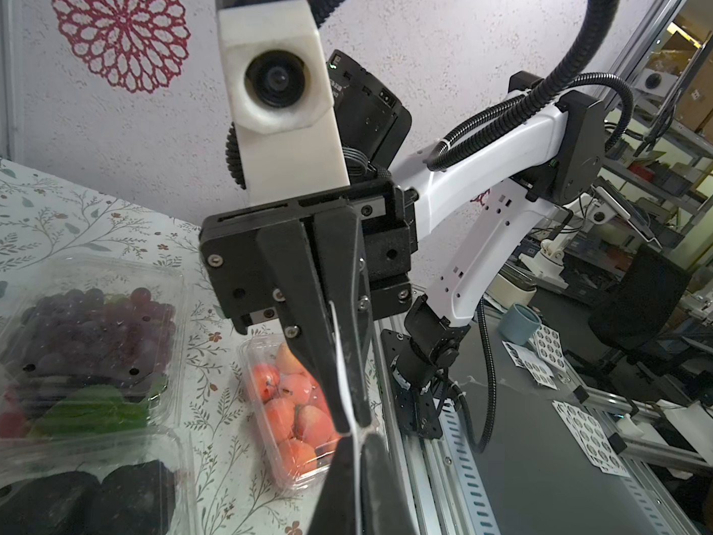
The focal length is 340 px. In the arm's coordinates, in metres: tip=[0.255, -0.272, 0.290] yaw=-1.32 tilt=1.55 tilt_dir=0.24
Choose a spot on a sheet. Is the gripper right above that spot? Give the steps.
Sheet: pixel (345, 388)
Where the gripper would land: below the image
Error right in the image: about -0.007 m
Error up in the image: about 0.020 m
Image right, in the arm's axes = (cos(yaw), sin(yaw)) = (cos(-1.32), sin(-1.32)) = (0.248, -0.969)
Image up, in the arm's axes = (-sin(yaw), cos(yaw)) = (0.969, 0.248)
Move = error right * image right + error up * image up = -0.007 * (0.248, -0.969) + 0.020 * (0.969, 0.248) = (0.018, 0.012) m
Goal = tip + move = (0.255, -0.272) + (0.018, 0.012) = (0.273, -0.260) m
Distance to move = sqrt(0.018^2 + 0.012^2) = 0.022 m
Lined up (within 0.02 m)? 0.022 >= 0.02, so no
